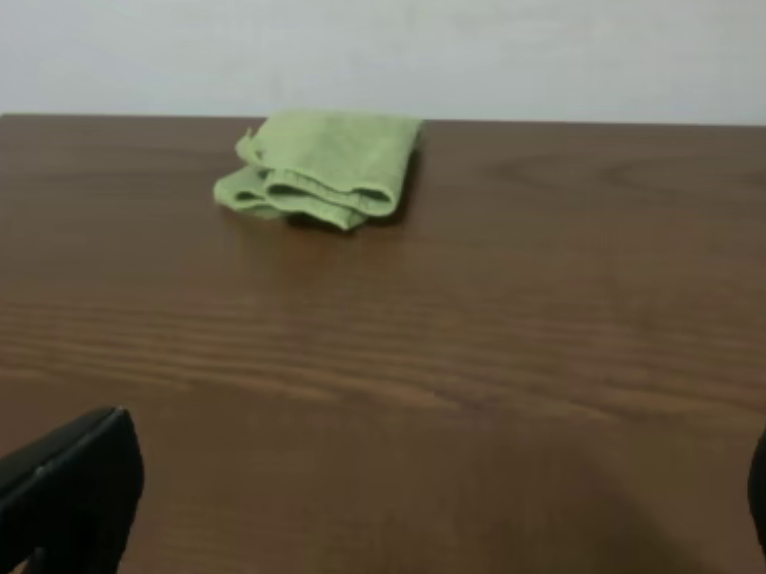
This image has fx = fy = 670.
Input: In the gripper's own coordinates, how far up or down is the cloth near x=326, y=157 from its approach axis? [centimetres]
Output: 10.4 down
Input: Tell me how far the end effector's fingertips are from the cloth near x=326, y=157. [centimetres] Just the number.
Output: 39.8
